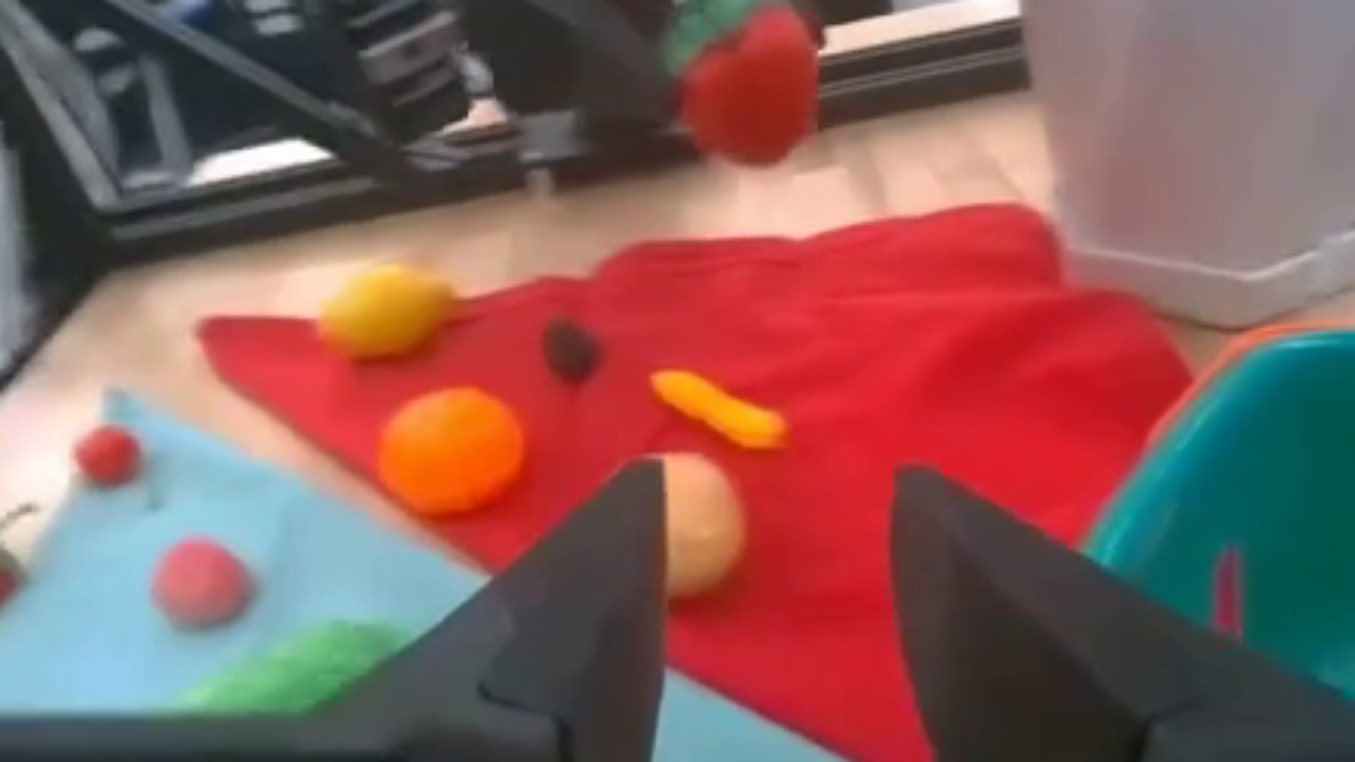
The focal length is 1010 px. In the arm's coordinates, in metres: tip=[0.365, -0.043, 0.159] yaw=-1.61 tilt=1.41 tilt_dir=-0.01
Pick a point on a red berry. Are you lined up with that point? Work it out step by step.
Red berry: at (204, 585)
Going straight down, the gripper lands: below the image
Gap right in the image ≈ -0.209 m
Gap up in the image ≈ 0.178 m
Image right, in the arm's axes = (cos(yaw), sin(yaw)) = (cos(-1.61), sin(-1.61)) = (-0.039, -0.999)
Image up, in the arm's axes = (-sin(yaw), cos(yaw)) = (0.999, -0.039)
Move = gap right · image right + gap up · image up = -0.209 · (-0.039, -0.999) + 0.178 · (0.999, -0.039) = (0.186, 0.202) m
Goal = tip + move = (0.365, -0.043) + (0.186, 0.202) = (0.551, 0.159) m
Length of the move = √(0.186² + 0.202²) = 0.275 m
Lined up (within 0.02 m)? 0.275 ≥ 0.02, so no
